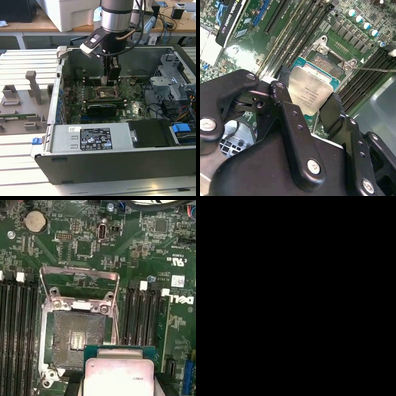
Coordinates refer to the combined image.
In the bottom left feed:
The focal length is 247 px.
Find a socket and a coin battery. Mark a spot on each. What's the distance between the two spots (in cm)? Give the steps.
Socket: at (73, 344), depth ≈ 24.7 cm
Coin battery: at (35, 220), depth ≈ 23.6 cm
Offset in the image plane ≈ 12.6 cm
Depth offset = 24.7 − 23.6 = 1.1 cm
Distance = √(offset in the image plane² + depth offset²) = √(12.6² + 1.1²) = 12.6 cm
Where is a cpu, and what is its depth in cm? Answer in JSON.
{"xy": [119, 390], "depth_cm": 14.9}
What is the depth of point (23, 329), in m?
0.25
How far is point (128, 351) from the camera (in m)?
0.16
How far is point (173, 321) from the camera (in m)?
0.25
